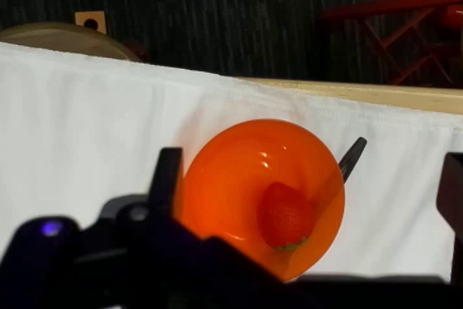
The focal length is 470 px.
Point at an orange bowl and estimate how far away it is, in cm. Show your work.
Position in the image: (221, 184)
Opposite edges: (197, 154), (339, 228)
Apparent span = sqrt((339 - 197)**2 + (228 - 154)**2) = 160 px
Actual span ~ 11.7 cm
Depth = focal length * actual span / apparent span = 470 * 11.7 / 160 = 34.4 cm
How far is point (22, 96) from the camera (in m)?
0.343
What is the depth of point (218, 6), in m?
1.363
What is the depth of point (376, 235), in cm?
39.4
